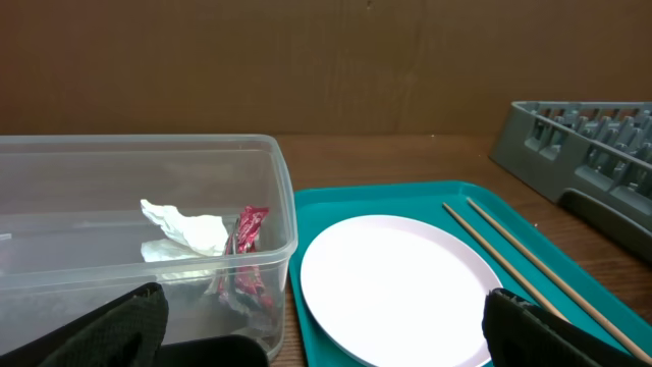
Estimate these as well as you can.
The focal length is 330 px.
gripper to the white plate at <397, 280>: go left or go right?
right

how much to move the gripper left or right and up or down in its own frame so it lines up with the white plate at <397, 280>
right: 6.9 cm; down: 15.1 cm

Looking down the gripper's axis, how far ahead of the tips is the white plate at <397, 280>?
17.5 cm

